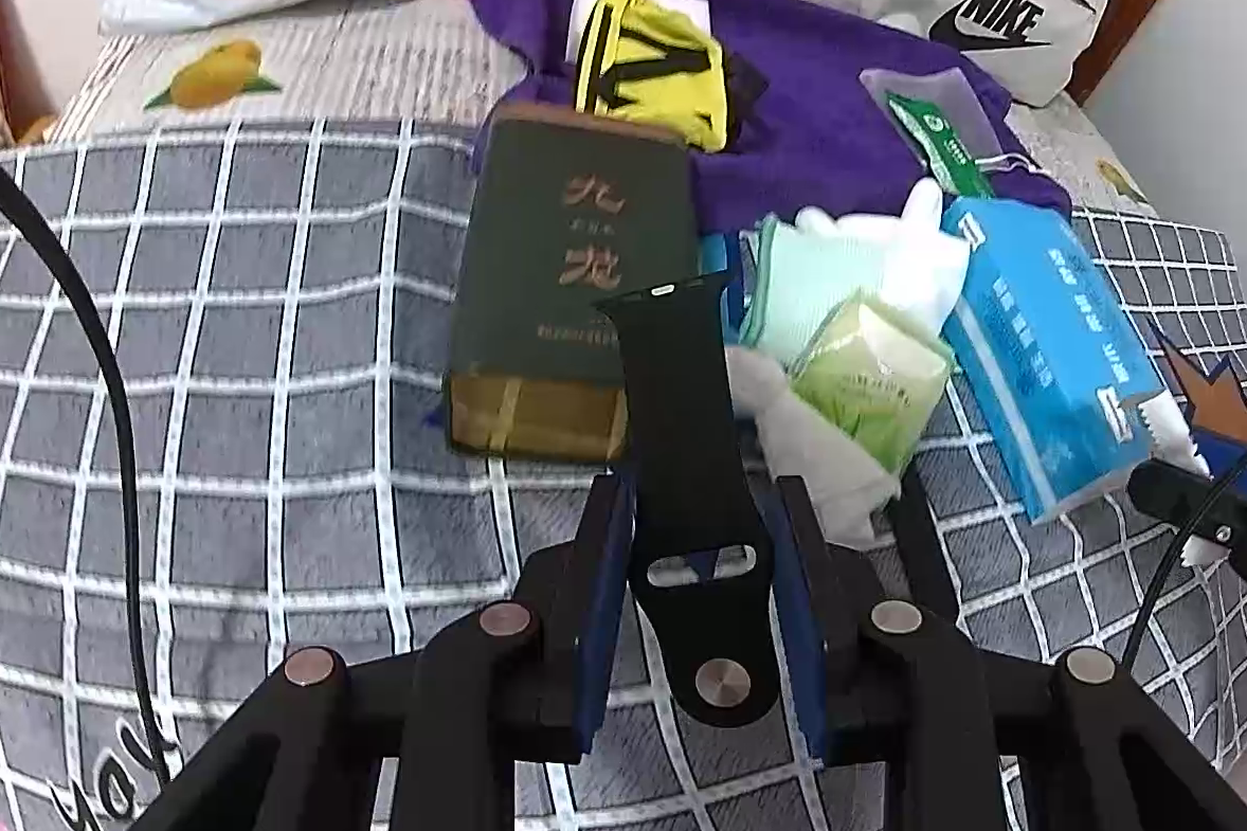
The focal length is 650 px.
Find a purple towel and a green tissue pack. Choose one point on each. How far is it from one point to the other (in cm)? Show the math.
Purple towel: at (814, 93), depth ≈ 40.9 cm
Green tissue pack: at (878, 379), depth ≈ 24.5 cm
Gap in the image plane ≈ 17.7 cm
Depth gap = 40.9 − 24.5 = 16.4 cm
Straight-line distance = √(gap in the image plane² + depth gap²) = √(17.7² + 16.4²) = 24.1 cm
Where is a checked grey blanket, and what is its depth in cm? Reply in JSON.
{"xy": [232, 337], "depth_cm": 20.4}
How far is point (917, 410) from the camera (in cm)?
24.3
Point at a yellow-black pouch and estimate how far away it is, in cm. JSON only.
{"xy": [650, 72], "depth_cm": 30.4}
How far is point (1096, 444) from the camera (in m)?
0.24
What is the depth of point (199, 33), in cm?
28.8
